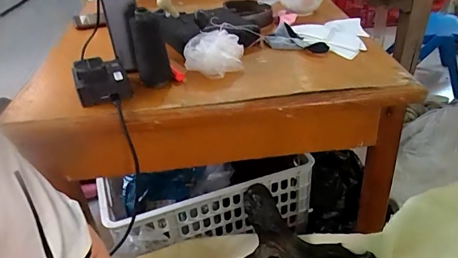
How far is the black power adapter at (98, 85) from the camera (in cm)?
56.9
